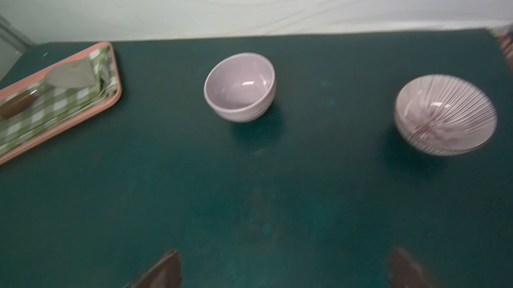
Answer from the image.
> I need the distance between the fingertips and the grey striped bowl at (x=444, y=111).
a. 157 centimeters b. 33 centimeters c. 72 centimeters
b. 33 centimeters
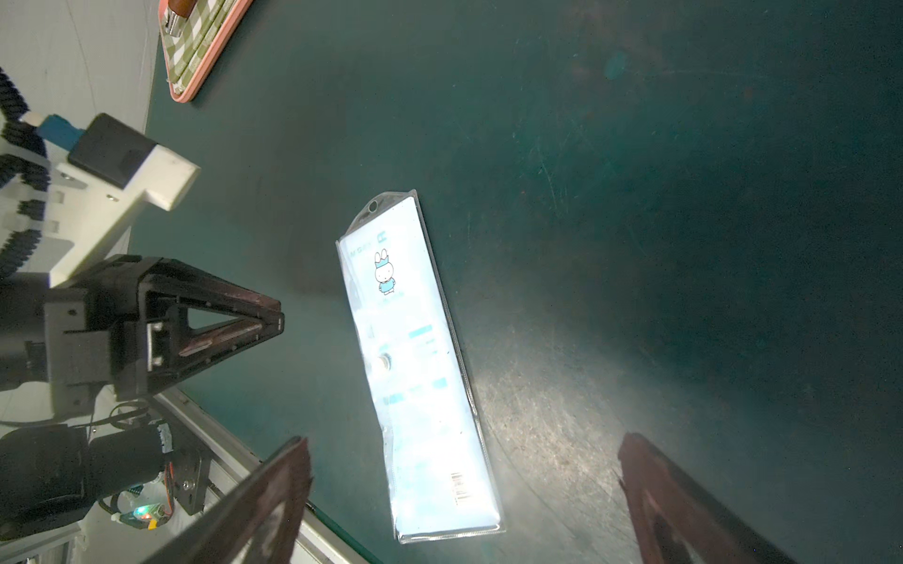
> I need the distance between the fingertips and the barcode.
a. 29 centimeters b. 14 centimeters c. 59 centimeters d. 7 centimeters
b. 14 centimeters
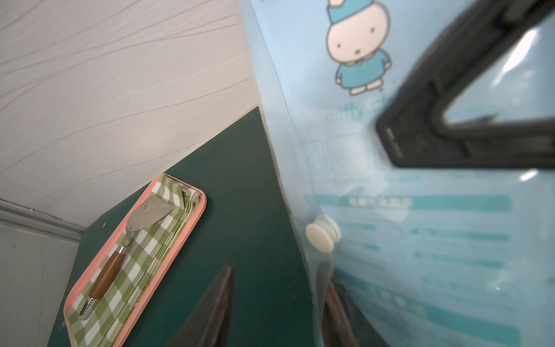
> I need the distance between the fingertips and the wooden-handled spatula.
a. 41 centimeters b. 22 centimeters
a. 41 centimeters
